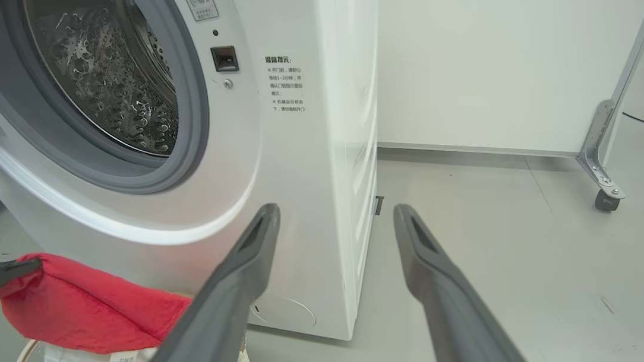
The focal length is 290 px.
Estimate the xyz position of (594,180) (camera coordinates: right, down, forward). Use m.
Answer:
(0.677, -0.004, 0.694)

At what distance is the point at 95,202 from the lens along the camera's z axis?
0.415 metres

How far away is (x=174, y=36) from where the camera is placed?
0.841ft

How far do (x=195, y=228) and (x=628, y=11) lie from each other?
0.914 metres

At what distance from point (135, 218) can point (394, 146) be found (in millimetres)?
696

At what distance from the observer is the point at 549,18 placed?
0.620m

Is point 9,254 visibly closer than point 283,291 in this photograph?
No

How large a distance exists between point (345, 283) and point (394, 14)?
62.4 centimetres

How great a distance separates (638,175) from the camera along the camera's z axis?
778mm

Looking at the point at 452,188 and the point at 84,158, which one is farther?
the point at 452,188

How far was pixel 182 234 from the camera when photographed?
0.392 meters

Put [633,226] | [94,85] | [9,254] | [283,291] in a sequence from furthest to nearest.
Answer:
[9,254] > [633,226] > [94,85] > [283,291]

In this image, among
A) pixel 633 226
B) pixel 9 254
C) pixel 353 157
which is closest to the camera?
pixel 353 157

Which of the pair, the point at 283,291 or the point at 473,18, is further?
the point at 473,18

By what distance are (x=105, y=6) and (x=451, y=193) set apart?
0.888 metres

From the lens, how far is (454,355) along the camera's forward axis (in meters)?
0.058

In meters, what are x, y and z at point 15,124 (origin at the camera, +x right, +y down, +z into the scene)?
(-0.393, -0.073, 0.365)

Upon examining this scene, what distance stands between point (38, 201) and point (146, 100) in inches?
12.05

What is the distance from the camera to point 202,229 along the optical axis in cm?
37.9

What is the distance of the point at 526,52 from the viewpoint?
2.188 feet

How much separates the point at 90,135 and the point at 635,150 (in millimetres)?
1420

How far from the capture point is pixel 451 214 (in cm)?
72.5

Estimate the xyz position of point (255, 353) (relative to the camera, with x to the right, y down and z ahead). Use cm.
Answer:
(-11.4, 29.4, 46.8)
